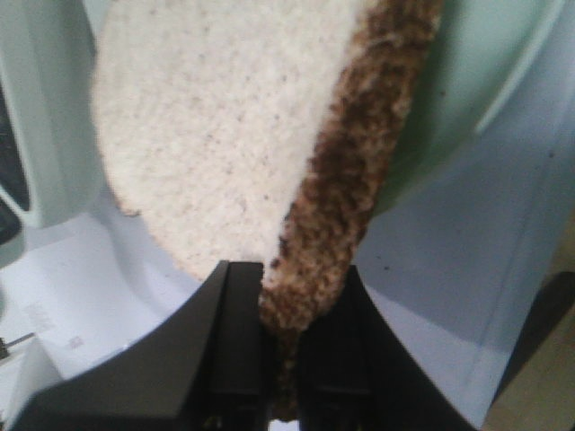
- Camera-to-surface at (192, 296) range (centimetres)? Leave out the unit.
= 9.3
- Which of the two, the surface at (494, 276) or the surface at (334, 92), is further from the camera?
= surface at (494, 276)
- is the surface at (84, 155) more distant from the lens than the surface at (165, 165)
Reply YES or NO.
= YES
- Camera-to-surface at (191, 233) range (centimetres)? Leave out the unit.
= 16.1
